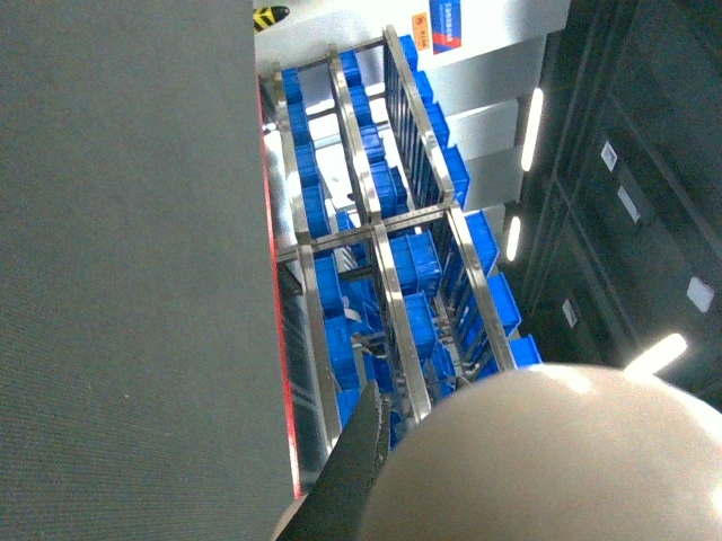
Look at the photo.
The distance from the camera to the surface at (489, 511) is 6.2 cm.
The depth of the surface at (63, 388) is 27.1 cm.
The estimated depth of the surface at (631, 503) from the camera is 5.8 cm.
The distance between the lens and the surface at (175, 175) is 49.3 cm.
